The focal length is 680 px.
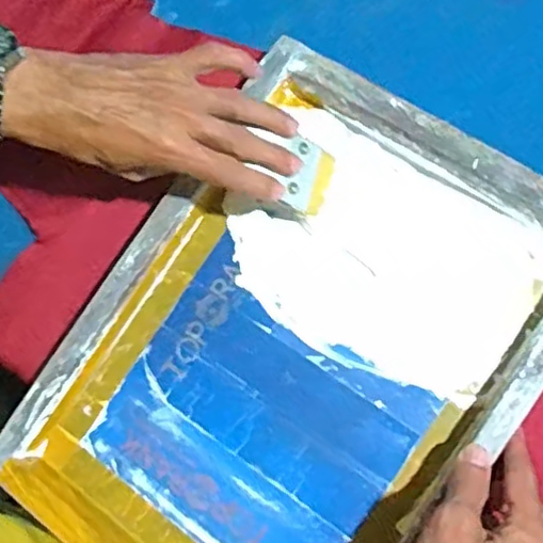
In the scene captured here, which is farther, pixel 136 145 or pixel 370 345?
pixel 370 345

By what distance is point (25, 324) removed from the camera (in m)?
0.562

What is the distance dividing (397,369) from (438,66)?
0.811ft

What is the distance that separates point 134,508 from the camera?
1.689 ft

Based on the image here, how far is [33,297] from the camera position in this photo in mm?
563

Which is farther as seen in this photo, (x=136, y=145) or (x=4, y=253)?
(x=4, y=253)

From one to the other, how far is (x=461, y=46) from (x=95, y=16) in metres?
0.314

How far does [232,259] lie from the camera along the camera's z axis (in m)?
0.539

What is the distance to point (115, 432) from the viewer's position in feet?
1.735

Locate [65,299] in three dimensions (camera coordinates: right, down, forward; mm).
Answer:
(-173, 23, 563)

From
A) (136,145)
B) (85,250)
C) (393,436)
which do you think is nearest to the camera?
(136,145)

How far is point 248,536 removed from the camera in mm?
497

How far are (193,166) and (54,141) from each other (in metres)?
0.091

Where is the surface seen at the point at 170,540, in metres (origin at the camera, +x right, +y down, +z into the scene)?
(-0.076, 0.200, 0.506)

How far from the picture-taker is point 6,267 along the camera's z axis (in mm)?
570

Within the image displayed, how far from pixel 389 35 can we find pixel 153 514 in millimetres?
426

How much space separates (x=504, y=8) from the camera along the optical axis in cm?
55.5

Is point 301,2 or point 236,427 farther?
point 301,2

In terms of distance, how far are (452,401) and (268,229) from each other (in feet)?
0.609

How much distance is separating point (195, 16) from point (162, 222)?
8.08 inches

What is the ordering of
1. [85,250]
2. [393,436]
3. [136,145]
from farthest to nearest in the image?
[85,250]
[393,436]
[136,145]

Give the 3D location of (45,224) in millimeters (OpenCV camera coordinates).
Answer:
(-191, -40, 566)

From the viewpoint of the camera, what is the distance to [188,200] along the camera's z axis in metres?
0.515
